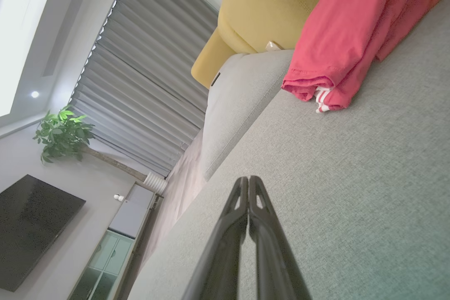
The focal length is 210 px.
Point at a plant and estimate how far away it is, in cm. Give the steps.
Position in the image: (62, 133)
Opposite edges: (47, 162), (77, 115)
Span in pixels = √((77 - 47)² + (162 - 115)²) = 56 px
True span ≈ 79.3 cm
Distance from the camera = focal length · true span / span in pixels = 210 · 79.3 / 56 = 297.4 cm
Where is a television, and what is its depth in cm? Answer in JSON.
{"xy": [16, 233], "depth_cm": 186.7}
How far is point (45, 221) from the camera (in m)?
2.12
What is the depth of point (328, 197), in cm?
18.0
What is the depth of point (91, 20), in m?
2.94
